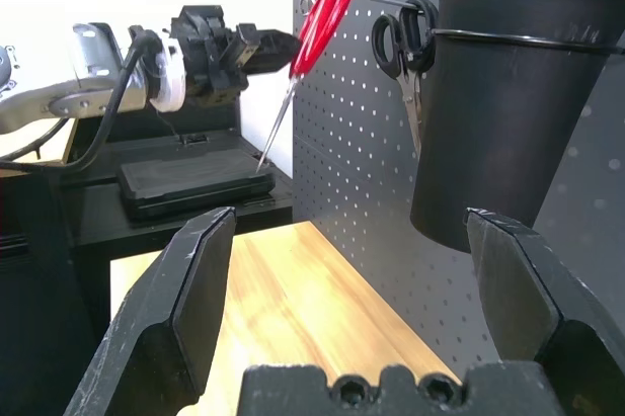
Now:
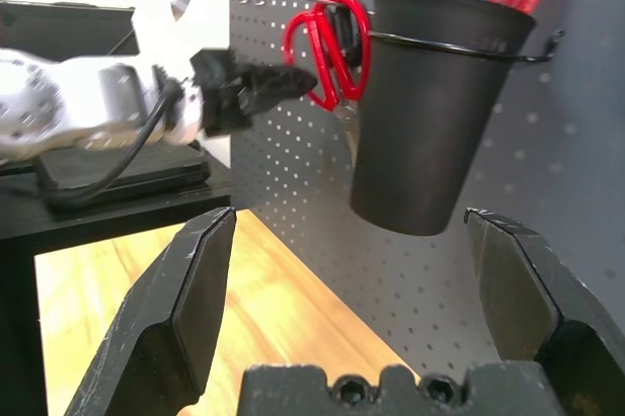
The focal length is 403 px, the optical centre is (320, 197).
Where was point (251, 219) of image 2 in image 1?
[312, 231]
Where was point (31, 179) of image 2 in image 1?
[114, 190]
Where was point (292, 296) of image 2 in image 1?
[350, 312]
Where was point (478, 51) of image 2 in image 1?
[564, 42]
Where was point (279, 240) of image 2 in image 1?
[339, 253]
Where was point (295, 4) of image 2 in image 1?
[357, 11]
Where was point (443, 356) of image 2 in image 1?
hidden
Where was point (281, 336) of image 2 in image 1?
[337, 355]
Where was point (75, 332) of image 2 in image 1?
hidden
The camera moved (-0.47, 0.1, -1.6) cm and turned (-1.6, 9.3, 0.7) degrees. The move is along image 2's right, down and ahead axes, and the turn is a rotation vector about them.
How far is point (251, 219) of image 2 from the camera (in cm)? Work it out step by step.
Same point in image 1: (312, 231)
Lens distortion: small
Corrected for the turn = (312, 231) rotated by (1.6, -9.3, -0.7) degrees = (246, 221)
Parallax in x = 246 - 251 = -5 px, too small to triangulate
Estimated depth: about 61.7 cm
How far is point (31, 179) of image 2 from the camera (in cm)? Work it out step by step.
Same point in image 1: (114, 190)
Lens distortion: small
Corrected for the turn = (114, 190) rotated by (1.6, -9.3, -0.7) degrees = (23, 181)
Parallax in x = 23 - 31 = -8 px, too small to triangulate
Estimated depth: about 90.1 cm
